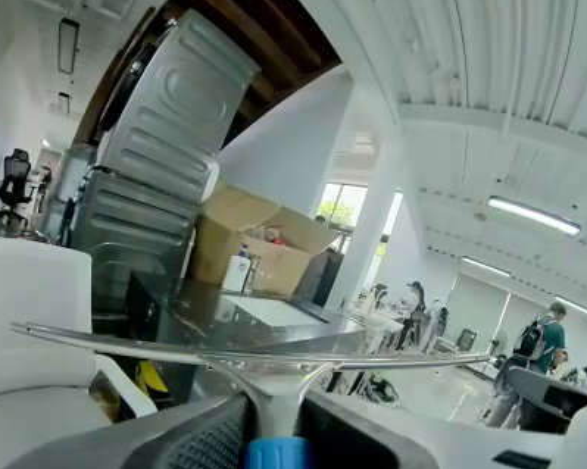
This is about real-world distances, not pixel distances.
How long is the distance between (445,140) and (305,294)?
7.974 feet

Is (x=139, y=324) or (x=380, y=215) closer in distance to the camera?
(x=139, y=324)

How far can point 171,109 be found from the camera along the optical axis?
871 millimetres

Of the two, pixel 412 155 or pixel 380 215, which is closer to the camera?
pixel 380 215

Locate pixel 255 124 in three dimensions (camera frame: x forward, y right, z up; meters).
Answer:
(2.497, -0.411, 1.270)

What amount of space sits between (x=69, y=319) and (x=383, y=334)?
2.069 metres

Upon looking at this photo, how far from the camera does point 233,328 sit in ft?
1.608

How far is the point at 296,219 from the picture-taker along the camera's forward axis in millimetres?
1716

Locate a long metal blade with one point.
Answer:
[187, 353]

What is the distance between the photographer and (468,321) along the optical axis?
444.4 centimetres

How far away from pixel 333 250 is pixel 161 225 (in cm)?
184.0

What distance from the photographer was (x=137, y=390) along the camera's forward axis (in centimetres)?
44.1

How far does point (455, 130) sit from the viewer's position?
85.73 inches

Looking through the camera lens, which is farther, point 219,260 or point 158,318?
point 219,260

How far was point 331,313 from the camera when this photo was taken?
118.6 centimetres

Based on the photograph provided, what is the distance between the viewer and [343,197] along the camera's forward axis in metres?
4.327

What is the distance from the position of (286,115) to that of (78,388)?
2.587 metres

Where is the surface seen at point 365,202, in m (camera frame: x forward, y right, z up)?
(2.480, 0.792, 0.371)
